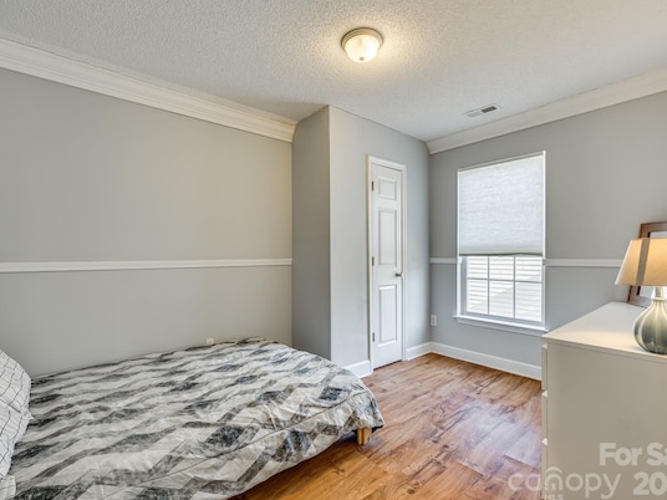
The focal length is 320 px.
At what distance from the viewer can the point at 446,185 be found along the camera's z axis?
3.81 meters

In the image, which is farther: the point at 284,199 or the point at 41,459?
the point at 284,199

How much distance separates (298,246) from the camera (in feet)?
10.8

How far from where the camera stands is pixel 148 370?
2210mm

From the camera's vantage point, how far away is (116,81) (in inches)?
93.5

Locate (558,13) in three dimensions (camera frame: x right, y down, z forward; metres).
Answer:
(1.26, -1.33, 1.82)

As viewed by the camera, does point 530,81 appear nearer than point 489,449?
No

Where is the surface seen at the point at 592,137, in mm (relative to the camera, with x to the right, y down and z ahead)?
(2205, -958, 2757)

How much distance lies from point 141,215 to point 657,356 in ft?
10.3

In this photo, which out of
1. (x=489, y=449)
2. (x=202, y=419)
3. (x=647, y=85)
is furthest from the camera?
(x=647, y=85)

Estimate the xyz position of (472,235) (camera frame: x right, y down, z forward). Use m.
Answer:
(1.53, -0.16, 3.57)

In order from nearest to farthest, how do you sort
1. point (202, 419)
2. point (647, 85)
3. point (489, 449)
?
point (202, 419) < point (489, 449) < point (647, 85)

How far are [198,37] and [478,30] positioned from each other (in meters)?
1.73

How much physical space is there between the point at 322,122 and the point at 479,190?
1842mm

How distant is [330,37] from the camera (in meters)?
2.02

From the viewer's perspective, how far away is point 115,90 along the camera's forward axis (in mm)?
2391

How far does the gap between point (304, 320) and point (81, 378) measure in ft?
5.83

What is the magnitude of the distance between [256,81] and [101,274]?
188 cm

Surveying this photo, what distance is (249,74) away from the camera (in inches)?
95.7

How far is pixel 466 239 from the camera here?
3.63m

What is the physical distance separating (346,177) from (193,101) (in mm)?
1483

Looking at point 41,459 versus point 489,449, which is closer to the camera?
point 41,459

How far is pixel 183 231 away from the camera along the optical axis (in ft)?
8.92
